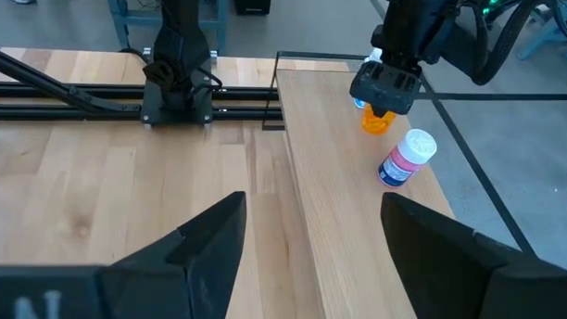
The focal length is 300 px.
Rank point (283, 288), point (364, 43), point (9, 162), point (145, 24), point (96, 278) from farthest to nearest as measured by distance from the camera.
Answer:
point (364, 43) > point (145, 24) > point (9, 162) > point (283, 288) > point (96, 278)

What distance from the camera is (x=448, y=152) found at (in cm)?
165.0

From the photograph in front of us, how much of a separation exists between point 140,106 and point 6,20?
1.78m

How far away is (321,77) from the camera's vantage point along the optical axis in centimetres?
48.3

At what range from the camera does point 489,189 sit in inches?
60.58

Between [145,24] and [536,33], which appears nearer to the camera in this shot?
[145,24]

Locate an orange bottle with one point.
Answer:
[375,121]

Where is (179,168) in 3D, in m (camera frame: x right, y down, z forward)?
(-0.180, 0.015, 0.514)

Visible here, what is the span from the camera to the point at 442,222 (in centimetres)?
7.9

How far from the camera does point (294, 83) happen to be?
0.46 meters

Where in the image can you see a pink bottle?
(401,164)

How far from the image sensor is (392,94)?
257 mm

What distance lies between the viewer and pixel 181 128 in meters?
0.56

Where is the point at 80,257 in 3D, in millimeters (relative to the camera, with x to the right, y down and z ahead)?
(-281, 135, 409)

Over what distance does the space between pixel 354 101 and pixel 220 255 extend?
0.42 m

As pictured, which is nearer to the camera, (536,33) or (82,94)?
(82,94)

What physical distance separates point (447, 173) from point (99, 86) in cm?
157.7

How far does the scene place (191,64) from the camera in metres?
0.49

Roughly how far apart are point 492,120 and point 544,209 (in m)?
0.61

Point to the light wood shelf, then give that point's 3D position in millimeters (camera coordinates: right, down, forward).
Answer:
(359, 206), at (92, 56, 360)
